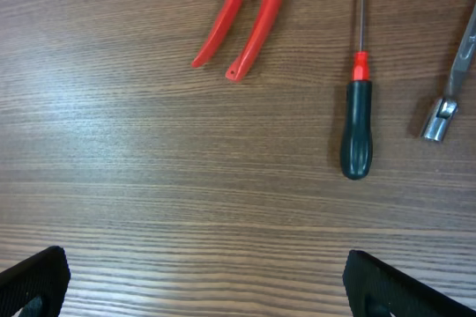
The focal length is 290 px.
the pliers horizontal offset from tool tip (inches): right: 1.1
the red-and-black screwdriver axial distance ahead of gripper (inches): 5.2
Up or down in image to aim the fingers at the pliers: up
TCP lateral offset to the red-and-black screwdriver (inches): right: 4.5
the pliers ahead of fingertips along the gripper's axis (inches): 6.9
